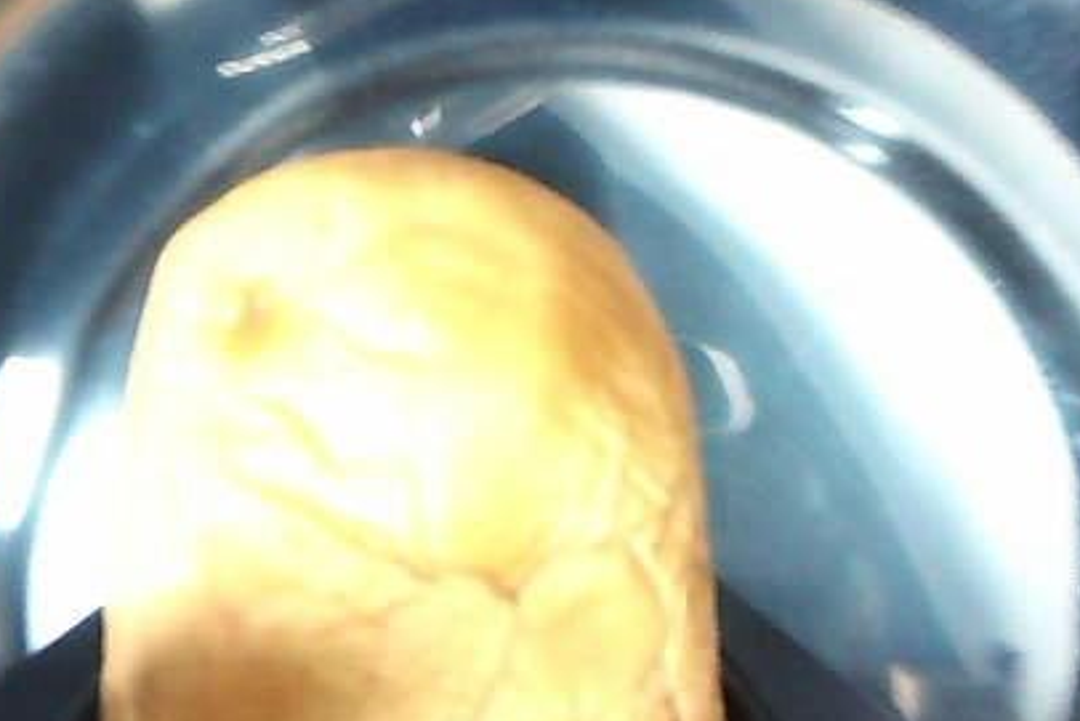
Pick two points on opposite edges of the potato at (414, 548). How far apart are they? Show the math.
Physical span ≈ 4.9 cm
Endpoints: (115, 548), (708, 548)
Apparent span = 708 − 115 = 593 px
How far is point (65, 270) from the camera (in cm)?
15.3
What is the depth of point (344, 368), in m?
0.096
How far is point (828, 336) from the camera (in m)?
0.142
